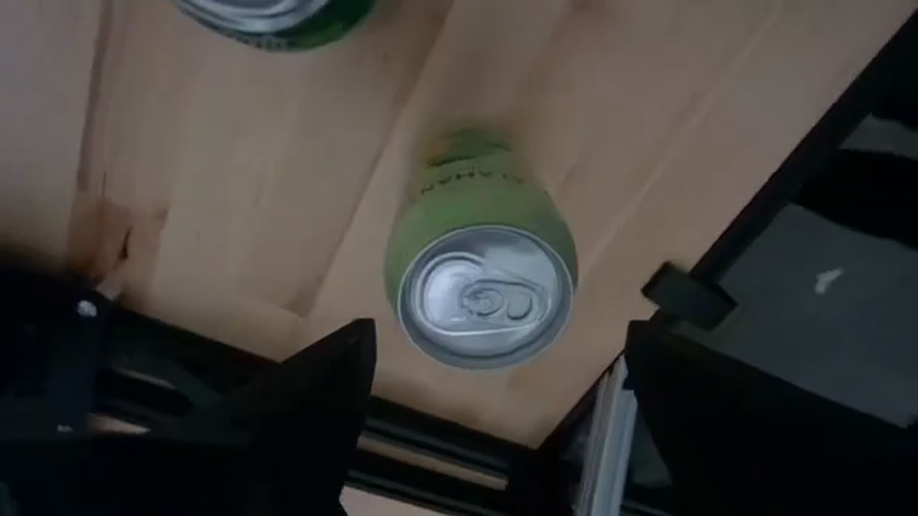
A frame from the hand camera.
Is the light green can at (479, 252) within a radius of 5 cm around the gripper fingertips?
Yep
